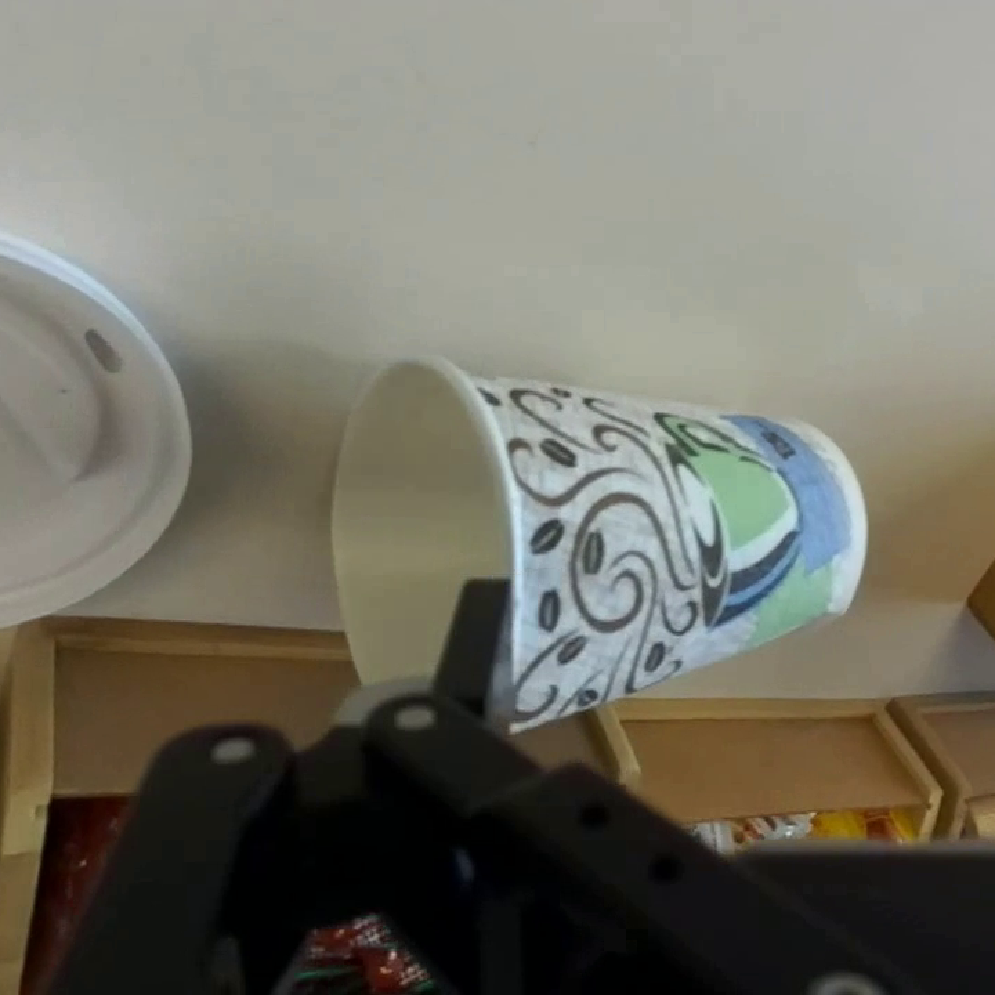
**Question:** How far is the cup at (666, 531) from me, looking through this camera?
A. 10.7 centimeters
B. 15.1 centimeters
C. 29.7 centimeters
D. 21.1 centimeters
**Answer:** D. 21.1 centimeters

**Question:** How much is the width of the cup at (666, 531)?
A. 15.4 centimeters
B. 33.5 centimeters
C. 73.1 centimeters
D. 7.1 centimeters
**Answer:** D. 7.1 centimeters

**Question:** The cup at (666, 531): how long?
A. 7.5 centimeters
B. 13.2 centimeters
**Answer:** B. 13.2 centimeters

